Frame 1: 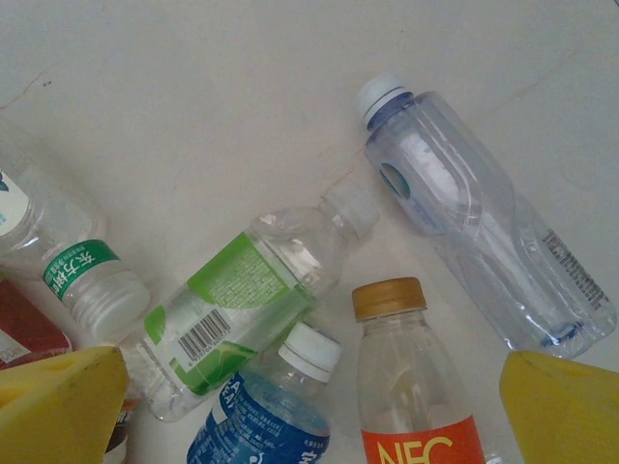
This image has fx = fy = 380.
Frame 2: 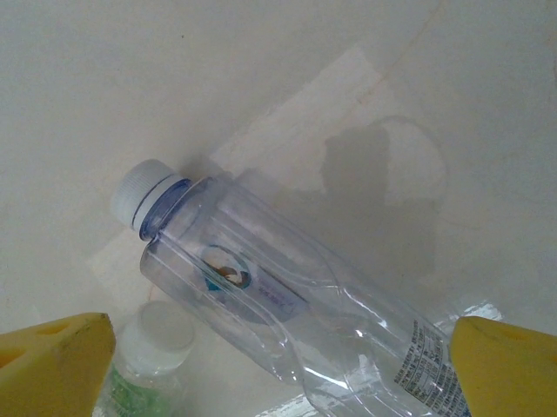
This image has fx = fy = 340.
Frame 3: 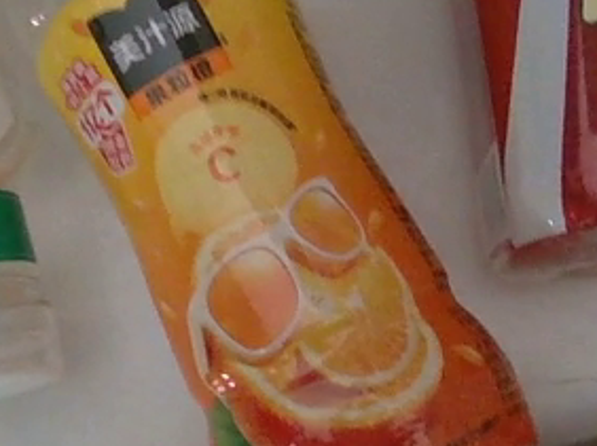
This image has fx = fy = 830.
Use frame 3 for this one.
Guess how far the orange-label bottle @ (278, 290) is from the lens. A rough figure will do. 16 cm
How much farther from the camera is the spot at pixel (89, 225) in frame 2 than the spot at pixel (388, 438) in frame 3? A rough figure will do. 4 cm
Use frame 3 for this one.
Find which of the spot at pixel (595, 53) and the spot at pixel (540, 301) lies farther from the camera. the spot at pixel (540, 301)
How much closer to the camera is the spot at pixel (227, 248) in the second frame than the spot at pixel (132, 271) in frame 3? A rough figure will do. 9 cm
